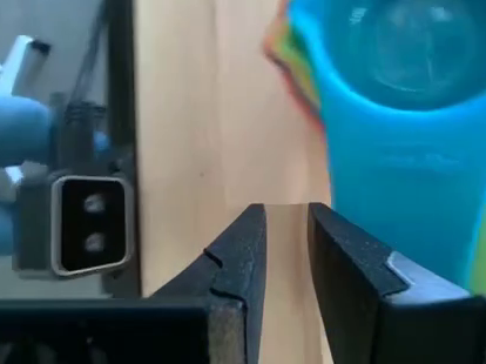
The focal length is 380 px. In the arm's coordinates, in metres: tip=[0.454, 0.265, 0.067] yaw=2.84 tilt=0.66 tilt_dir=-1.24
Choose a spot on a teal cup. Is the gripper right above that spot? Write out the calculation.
Teal cup: pixel (423, 71)
Going straight down, the gripper lands at: (340, 216)
Error right in the picture: about 0.037 m
Error up in the picture: about 0.043 m
Picture right, in the arm's axes = (cos(yaw), sin(yaw)) = (cos(2.84), sin(2.84)) = (-0.955, 0.297)
Picture up, in the arm's axes = (-sin(yaw), cos(yaw)) = (-0.297, -0.955)
Move = error right * picture right + error up * picture up = 0.037 * (-0.955, 0.297) + 0.043 * (-0.297, -0.955) = (-0.048, -0.030) m
Target = tip + move = (0.454, 0.265) + (-0.048, -0.030) = (0.406, 0.235) m
Distance to move = sqrt((-0.048)^2 + (-0.030)^2) = 0.057 m
Lined up (within 0.02 m)? 0.057 >= 0.02, so no
